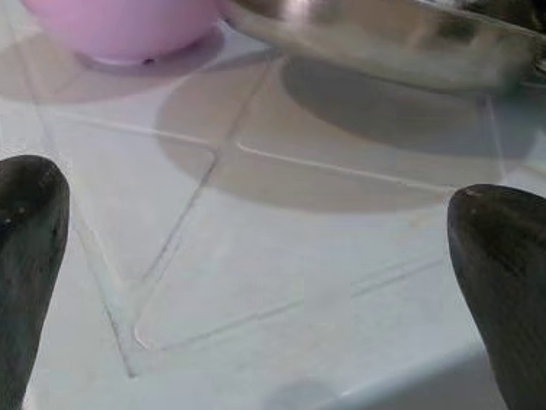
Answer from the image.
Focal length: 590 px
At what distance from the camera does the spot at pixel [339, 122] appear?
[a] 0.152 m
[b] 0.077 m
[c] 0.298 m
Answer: [c] 0.298 m
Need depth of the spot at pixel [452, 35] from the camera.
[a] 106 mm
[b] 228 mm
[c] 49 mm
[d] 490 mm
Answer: [b] 228 mm
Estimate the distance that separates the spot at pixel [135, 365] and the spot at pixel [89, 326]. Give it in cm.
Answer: 2.4 cm
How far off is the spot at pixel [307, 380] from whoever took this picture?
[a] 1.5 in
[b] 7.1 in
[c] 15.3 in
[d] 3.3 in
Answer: [b] 7.1 in
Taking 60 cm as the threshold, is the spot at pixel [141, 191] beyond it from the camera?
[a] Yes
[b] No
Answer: [b] No
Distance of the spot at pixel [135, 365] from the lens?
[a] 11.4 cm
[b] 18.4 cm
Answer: [b] 18.4 cm
